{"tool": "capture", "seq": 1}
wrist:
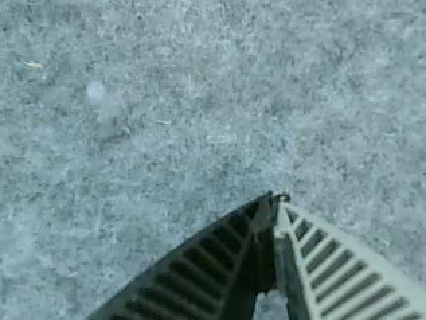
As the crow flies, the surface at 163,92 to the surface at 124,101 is 10 mm.
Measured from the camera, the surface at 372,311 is 91 mm away.
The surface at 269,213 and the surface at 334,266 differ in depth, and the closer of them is the surface at 334,266.
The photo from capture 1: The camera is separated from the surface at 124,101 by 152 mm.
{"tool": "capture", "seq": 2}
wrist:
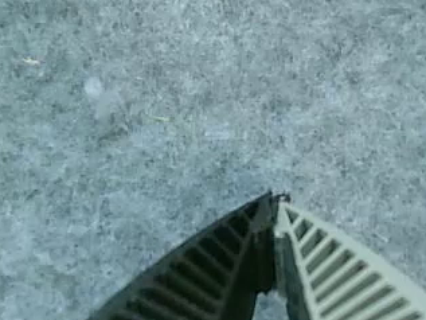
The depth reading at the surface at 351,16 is 131 mm.
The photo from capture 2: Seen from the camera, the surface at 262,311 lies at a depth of 137 mm.
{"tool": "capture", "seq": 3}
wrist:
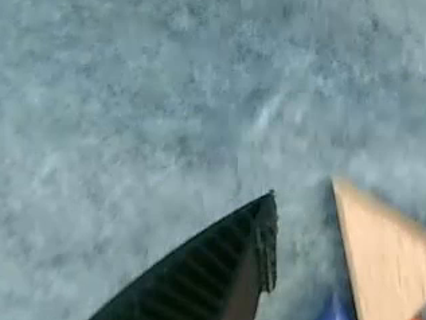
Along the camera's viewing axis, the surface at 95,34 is 130 mm out.
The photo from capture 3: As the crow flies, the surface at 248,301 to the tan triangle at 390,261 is 33 mm.
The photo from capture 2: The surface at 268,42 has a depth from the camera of 138 mm.
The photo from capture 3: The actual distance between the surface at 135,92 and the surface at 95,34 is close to 14 mm.
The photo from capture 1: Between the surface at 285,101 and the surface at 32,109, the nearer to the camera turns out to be the surface at 285,101.
